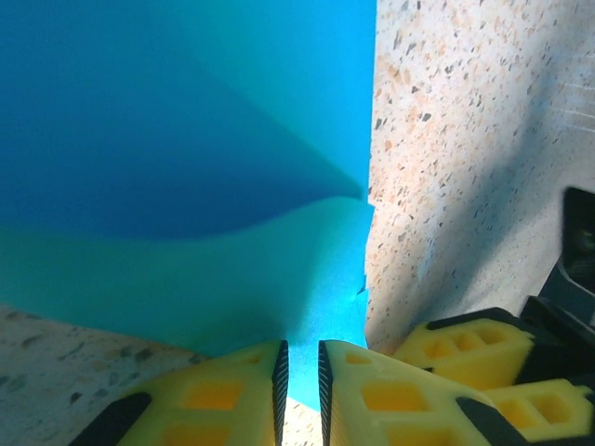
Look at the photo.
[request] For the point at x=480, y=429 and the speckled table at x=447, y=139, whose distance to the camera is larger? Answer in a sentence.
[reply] Ranking the point at x=480, y=429 and the speckled table at x=447, y=139 by depth, the farther comes out as the speckled table at x=447, y=139.
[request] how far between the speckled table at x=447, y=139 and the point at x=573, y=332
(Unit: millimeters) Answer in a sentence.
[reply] Going straight from the speckled table at x=447, y=139 to the point at x=573, y=332 covers 101 mm.
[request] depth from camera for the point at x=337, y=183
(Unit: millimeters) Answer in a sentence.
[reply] The point at x=337, y=183 is at a depth of 82 mm.
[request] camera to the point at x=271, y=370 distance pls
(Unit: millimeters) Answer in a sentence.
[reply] From the look of it, the point at x=271, y=370 is 72 mm from the camera.
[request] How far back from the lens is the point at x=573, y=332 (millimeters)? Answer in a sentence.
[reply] The distance between the lens and the point at x=573, y=332 is 144 mm.
